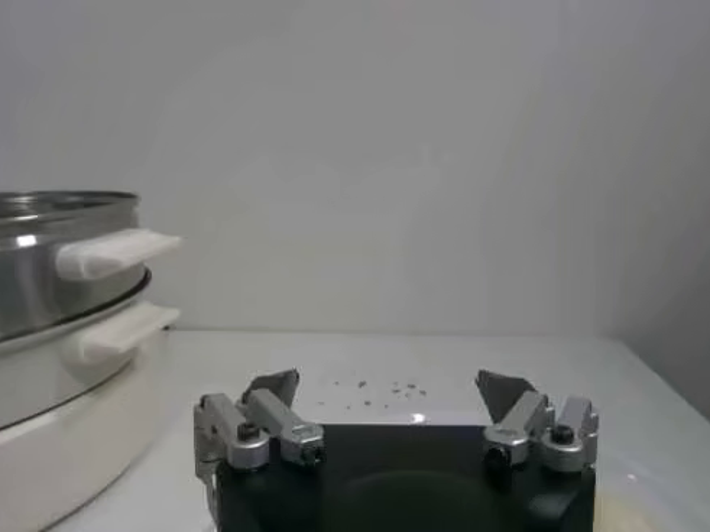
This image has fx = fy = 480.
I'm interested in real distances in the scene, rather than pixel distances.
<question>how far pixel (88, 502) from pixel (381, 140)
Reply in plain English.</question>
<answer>The distance of pixel (88, 502) from pixel (381, 140) is about 49.8 cm.</answer>
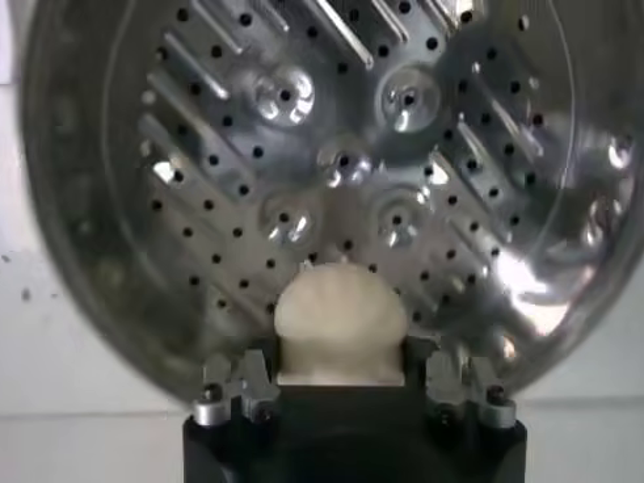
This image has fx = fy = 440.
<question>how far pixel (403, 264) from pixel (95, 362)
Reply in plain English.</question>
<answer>The distance of pixel (403, 264) from pixel (95, 362) is about 37.8 cm.</answer>
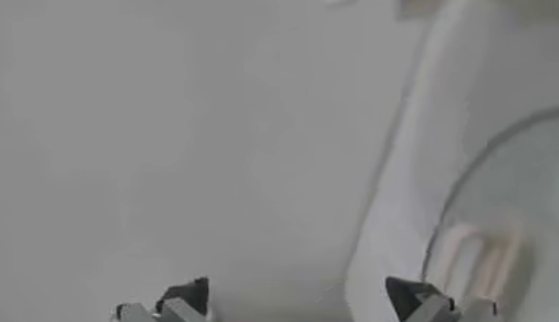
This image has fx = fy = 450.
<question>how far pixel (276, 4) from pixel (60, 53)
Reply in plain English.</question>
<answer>The distance of pixel (276, 4) from pixel (60, 53) is about 31.9 cm.</answer>
